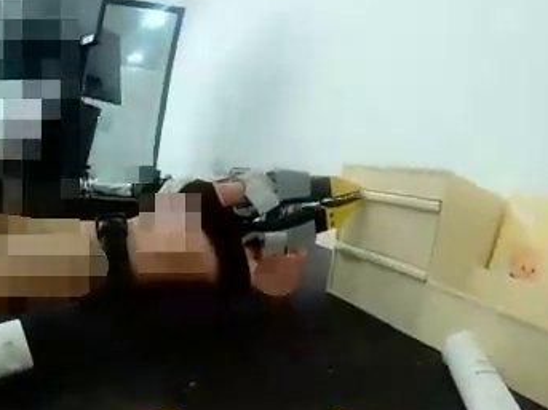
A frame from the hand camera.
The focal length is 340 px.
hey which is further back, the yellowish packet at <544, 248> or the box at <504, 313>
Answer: yellowish packet
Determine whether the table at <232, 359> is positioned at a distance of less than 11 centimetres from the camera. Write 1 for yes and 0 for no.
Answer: 0
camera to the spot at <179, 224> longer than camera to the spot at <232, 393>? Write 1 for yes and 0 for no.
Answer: 1
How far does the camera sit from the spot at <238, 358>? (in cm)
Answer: 19.6
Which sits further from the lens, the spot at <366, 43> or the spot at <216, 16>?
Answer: spot at <216, 16>
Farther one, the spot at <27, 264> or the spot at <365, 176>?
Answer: spot at <365, 176>
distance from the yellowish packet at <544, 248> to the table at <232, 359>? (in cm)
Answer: 30.9
